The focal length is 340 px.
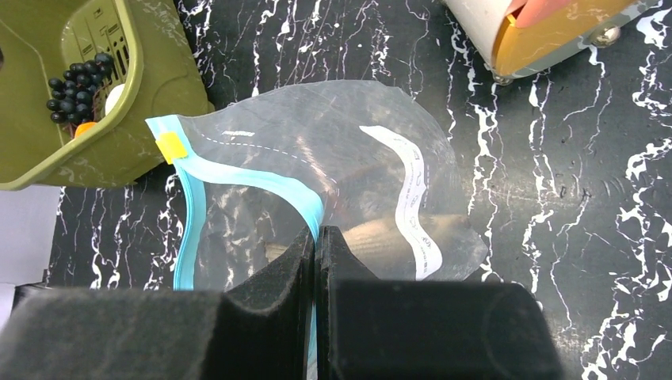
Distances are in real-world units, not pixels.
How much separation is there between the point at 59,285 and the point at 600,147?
829 mm

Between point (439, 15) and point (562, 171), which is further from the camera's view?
point (439, 15)

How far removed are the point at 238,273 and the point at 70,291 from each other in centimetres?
11.9

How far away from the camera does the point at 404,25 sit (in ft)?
1.47

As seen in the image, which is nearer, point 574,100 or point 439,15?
point 574,100

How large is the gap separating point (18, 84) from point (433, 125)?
0.62 metres

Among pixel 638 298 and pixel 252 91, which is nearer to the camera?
pixel 638 298

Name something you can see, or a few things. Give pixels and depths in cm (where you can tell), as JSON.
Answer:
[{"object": "grey fish", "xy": [396, 233]}, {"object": "zipper", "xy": [238, 178], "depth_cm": 11.7}, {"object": "zip-top bag", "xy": [356, 158]}]

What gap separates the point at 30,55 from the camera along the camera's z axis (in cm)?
55.7

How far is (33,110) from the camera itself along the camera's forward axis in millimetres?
519

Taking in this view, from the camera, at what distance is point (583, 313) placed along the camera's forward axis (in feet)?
1.17

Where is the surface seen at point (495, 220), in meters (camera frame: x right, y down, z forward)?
(0.182, 0.031, 0.392)

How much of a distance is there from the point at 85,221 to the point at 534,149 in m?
0.70

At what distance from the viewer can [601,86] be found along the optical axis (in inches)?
14.65

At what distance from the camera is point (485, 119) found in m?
0.41

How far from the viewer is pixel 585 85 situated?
377 mm

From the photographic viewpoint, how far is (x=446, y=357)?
0.097 feet

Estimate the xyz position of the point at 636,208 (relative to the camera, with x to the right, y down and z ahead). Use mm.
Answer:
(311, 16, 352)
